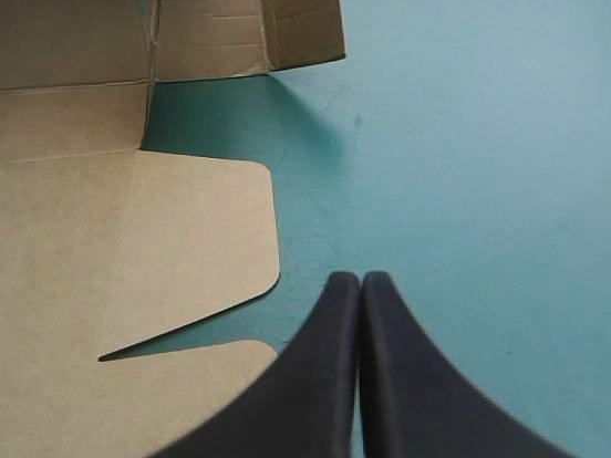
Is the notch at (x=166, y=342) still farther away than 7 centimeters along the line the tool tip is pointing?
Yes

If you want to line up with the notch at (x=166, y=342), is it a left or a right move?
Left, as far as I can tell.

